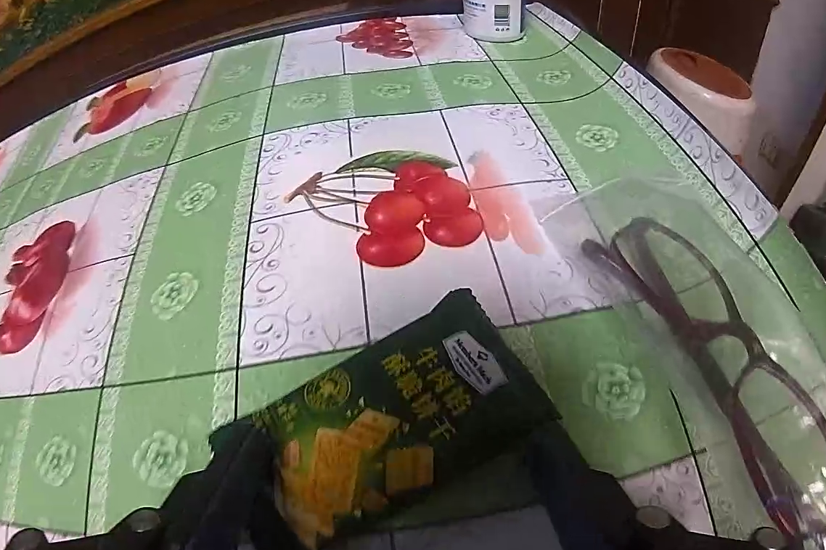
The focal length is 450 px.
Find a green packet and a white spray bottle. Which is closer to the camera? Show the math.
Green packet: at (428, 403), depth ≈ 11.0 cm
White spray bottle: at (485, 7), depth ≈ 24.5 cm
Comparison: 11.0 < 24.5
Closer to the camera: green packet
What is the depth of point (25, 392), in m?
0.142
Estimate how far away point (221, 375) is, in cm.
14.0
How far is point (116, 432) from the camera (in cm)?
13.1
